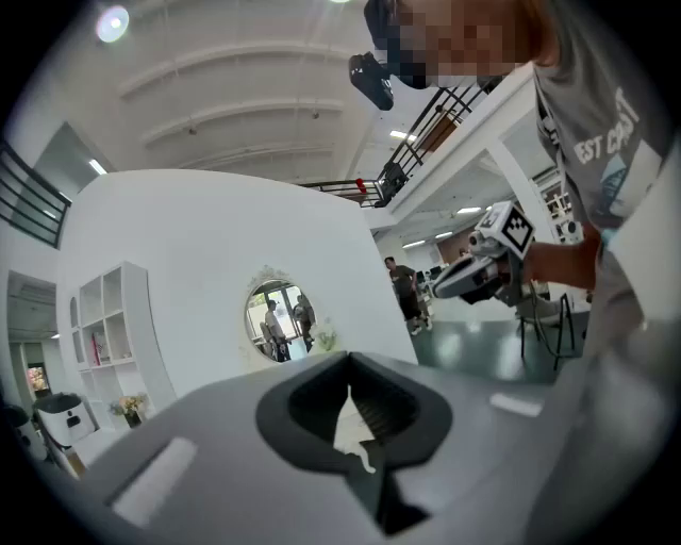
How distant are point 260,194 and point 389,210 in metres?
3.352

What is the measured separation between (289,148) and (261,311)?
16.163ft

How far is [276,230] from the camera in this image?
114.6 centimetres

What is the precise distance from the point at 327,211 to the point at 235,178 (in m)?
0.895

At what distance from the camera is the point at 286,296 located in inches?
42.94

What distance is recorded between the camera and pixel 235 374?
0.877m

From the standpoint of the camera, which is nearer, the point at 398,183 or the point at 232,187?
the point at 232,187

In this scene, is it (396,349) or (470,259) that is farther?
(396,349)

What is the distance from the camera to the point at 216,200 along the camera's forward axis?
3.485 feet

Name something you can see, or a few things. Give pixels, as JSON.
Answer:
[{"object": "mirror", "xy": [279, 319]}]

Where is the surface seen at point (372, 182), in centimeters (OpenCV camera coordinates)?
(81.4, -249.3, 397.3)

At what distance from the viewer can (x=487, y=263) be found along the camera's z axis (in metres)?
0.197

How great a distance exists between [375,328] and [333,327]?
355 mm

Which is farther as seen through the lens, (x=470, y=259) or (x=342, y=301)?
(x=342, y=301)

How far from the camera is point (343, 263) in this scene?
1.264 meters

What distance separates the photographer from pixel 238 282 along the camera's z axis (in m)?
0.996

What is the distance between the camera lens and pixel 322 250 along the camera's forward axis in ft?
4.035

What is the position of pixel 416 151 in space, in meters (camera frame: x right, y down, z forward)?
(1.452, -2.424, 2.553)
